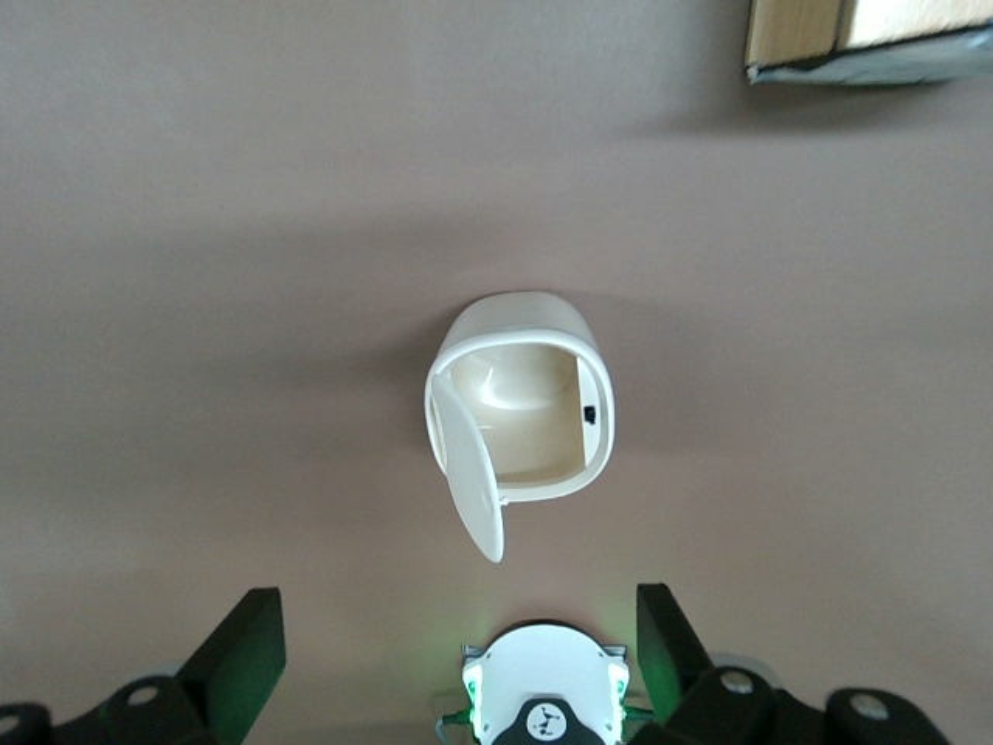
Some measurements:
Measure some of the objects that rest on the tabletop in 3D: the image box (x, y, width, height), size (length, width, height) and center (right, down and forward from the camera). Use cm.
white plastic container: [425, 292, 189, 270]; [13.1, 13.0, 19.9]; [1.8, 2.4, 45.3] cm

